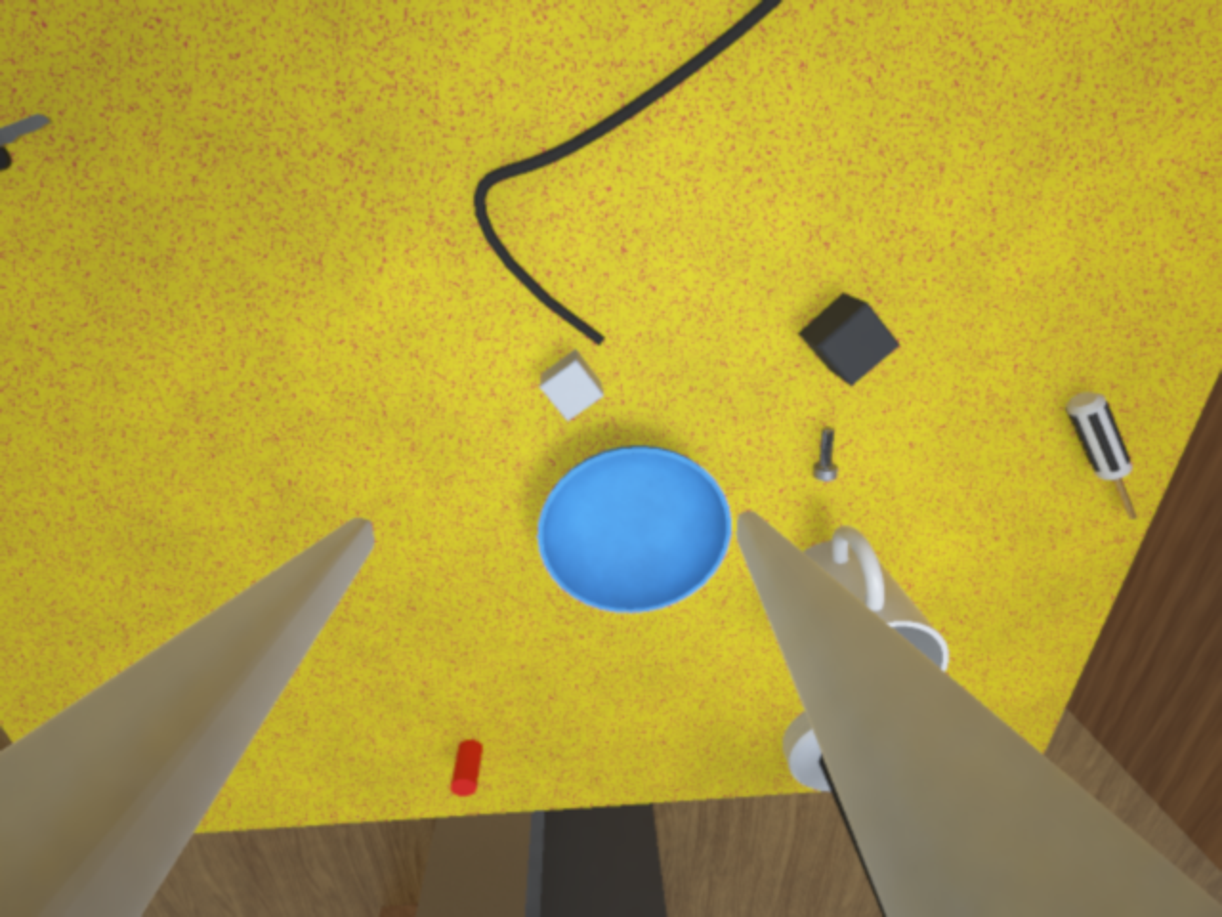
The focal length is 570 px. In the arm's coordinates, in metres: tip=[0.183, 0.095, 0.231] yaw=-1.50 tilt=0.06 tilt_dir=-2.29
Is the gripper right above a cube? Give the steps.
Cube: pixel (571, 384)
Where the gripper would land: (565, 311)
Offset right in the image ~ 0.003 m
Offset up in the image ~ -0.035 m
Image right, in the arm's axes = (cos(yaw), sin(yaw)) = (cos(-1.50), sin(-1.50)) = (0.071, -0.997)
Image up, in the arm's axes = (-sin(yaw), cos(yaw)) = (0.997, 0.071)
Move = offset right * image right + offset up * image up = 0.003 * (0.071, -0.997) + (-0.035) * (0.997, 0.071) = (-0.035, -0.005) m
Goal = tip + move = (0.183, 0.095) + (-0.035, -0.005) = (0.148, 0.090) m
Distance to move = sqrt((-0.035)**2 + (-0.005)**2) = 0.035 m
Lined up (within 0.02 m)? 0.035 >= 0.02, so no
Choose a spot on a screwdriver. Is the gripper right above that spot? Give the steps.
Screwdriver: pixel (1102, 442)
Where the gripper would land: (565, 311)
Offset right in the image ~ 0.329 m
Offset up in the image ~ -0.083 m
Image right, in the arm's axes = (cos(yaw), sin(yaw)) = (cos(-1.50), sin(-1.50)) = (0.071, -0.997)
Image up, in the arm's axes = (-sin(yaw), cos(yaw)) = (0.997, 0.071)
Move = offset right * image right + offset up * image up = 0.329 * (0.071, -0.997) + (-0.083) * (0.997, 0.071) = (-0.059, -0.334) m
Goal = tip + move = (0.183, 0.095) + (-0.059, -0.334) = (0.124, -0.239) m
Distance to move = sqrt((-0.059)**2 + (-0.334)**2) = 0.339 m
Lined up (within 0.02 m)? 0.339 >= 0.02, so no
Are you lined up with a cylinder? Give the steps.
Cylinder: pixel (466, 768)
Where the gripper would land: (565, 311)
Offset right in the image ~ -0.089 m
Offset up in the image ~ -0.339 m
Image right, in the arm's axes = (cos(yaw), sin(yaw)) = (cos(-1.50), sin(-1.50)) = (0.071, -0.997)
Image up, in the arm's axes = (-sin(yaw), cos(yaw)) = (0.997, 0.071)
Move = offset right * image right + offset up * image up = -0.089 * (0.071, -0.997) + (-0.339) * (0.997, 0.071) = (-0.344, 0.065) m
Goal = tip + move = (0.183, 0.095) + (-0.344, 0.065) = (-0.161, 0.160) m
Distance to move = sqrt((-0.344)**2 + 0.065**2) = 0.350 m
Lined up (within 0.02 m)? 0.350 >= 0.02, so no
